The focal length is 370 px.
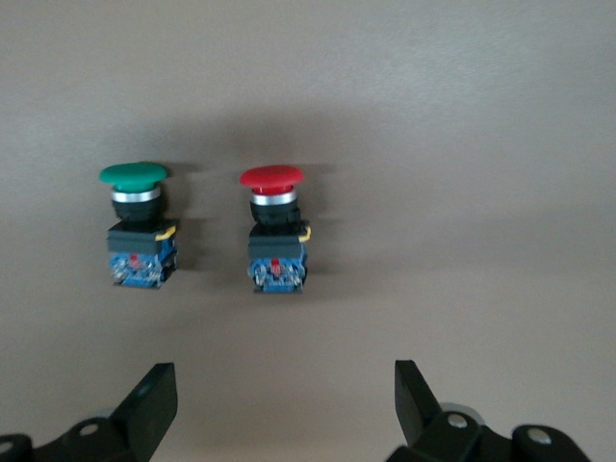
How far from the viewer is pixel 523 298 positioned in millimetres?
266

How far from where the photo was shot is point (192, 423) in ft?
1.064

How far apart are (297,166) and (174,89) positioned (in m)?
0.093

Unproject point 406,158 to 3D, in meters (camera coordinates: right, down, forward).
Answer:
(0.062, -0.048, 0.241)

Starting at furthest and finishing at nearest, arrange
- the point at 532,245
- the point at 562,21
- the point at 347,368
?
1. the point at 347,368
2. the point at 532,245
3. the point at 562,21

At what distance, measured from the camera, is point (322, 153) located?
0.245 m

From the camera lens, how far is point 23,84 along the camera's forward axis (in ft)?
0.799

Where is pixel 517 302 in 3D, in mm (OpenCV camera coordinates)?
(150, 51, 267)

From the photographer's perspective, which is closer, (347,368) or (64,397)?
(347,368)

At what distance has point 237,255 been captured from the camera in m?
0.272

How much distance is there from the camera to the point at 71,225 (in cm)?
27.3

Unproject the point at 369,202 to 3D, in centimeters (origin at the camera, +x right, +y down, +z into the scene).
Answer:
(4.0, -2.0, 25.2)

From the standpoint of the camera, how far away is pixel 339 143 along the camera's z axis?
0.242 m

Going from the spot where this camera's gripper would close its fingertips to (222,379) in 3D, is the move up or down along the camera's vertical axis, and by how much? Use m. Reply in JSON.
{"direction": "down", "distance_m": 0.062}

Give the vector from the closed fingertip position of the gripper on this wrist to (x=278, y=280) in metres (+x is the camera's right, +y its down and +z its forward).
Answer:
(-0.010, -0.028, 0.080)

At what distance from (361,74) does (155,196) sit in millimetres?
152

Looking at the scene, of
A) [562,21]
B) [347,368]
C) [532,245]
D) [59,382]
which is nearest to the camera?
[562,21]

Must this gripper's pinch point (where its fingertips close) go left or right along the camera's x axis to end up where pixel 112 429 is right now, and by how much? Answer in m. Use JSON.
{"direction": "left", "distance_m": 0.045}

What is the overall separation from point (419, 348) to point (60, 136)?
11.82 inches

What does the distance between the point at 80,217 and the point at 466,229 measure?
27.6 cm

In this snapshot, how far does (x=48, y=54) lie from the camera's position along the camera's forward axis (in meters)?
0.237

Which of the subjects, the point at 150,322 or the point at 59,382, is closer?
the point at 150,322

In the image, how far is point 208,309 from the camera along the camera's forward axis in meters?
0.288

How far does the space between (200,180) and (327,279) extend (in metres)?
0.114

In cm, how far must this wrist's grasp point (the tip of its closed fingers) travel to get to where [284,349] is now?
13.5

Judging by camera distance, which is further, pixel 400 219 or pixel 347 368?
pixel 347 368

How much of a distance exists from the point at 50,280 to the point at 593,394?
1.418 feet
